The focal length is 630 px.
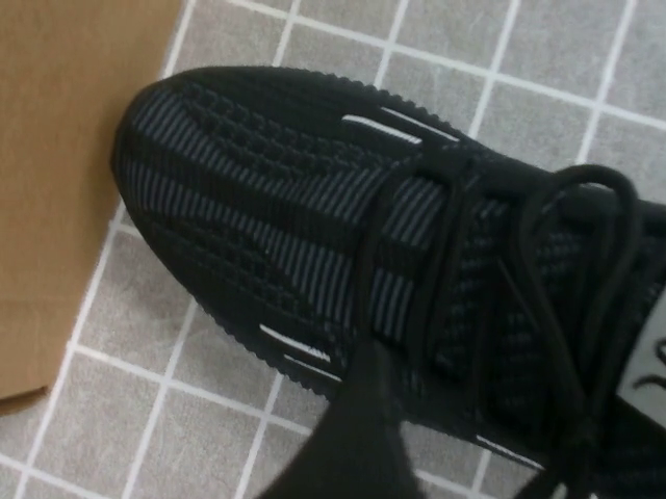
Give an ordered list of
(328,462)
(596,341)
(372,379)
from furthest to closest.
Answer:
(596,341)
(372,379)
(328,462)

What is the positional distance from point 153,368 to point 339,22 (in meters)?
0.147

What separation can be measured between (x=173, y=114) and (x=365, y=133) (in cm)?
6.5

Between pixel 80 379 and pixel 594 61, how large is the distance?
22.1 cm

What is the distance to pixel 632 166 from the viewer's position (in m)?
0.218

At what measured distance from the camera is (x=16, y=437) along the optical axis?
0.798 ft

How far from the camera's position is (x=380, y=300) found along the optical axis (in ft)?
0.544

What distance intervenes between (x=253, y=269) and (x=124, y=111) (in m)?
0.080

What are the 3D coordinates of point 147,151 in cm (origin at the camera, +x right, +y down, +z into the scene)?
(-5.9, -3.5, 20.6)

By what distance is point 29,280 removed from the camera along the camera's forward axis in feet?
0.667

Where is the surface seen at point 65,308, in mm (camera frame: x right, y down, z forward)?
(-97, 18, 232)

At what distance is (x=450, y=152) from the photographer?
0.169 m

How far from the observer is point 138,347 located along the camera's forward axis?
9.42 inches

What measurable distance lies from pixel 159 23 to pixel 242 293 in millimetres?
109

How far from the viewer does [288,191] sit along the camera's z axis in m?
0.183

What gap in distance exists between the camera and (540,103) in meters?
0.223

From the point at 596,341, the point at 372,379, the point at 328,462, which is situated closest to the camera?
the point at 328,462

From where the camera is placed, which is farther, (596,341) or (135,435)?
(135,435)

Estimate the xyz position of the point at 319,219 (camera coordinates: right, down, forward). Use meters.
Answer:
(-0.003, -0.011, 0.175)

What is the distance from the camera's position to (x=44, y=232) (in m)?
0.202

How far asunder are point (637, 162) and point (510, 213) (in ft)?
0.309

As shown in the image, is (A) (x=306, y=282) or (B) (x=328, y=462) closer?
(B) (x=328, y=462)
